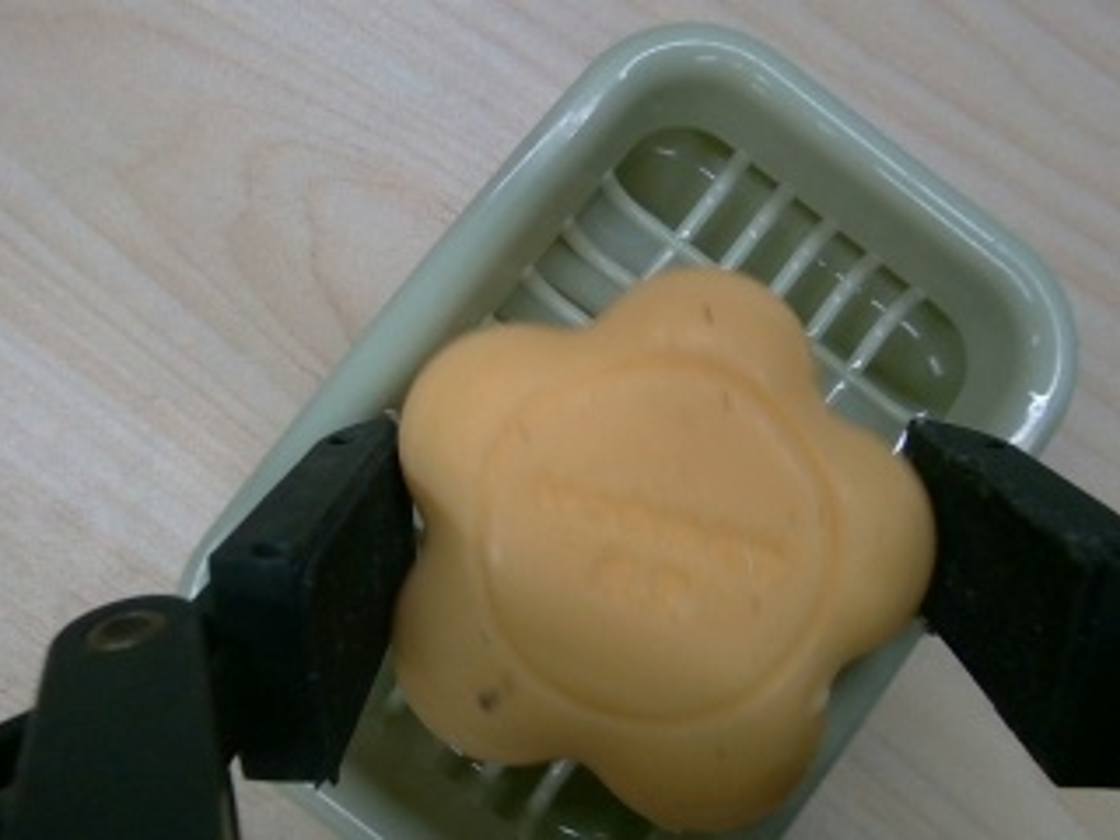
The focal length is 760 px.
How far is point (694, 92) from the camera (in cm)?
11.2
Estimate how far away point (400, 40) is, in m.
0.138
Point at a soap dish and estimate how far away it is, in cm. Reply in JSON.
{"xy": [698, 162], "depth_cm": 12.2}
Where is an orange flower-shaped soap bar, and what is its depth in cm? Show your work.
Position in the image: (677, 530)
Endpoints: (402, 443), (900, 621)
Size in pixels = sqrt((900 - 402)^2 + (621 - 443)^2) = 529 px
Real size: about 5.4 cm
Distance = focal length * real size / size in pixels = 760 * 5.4 / 529 = 7.8 cm
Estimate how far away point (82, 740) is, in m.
0.053
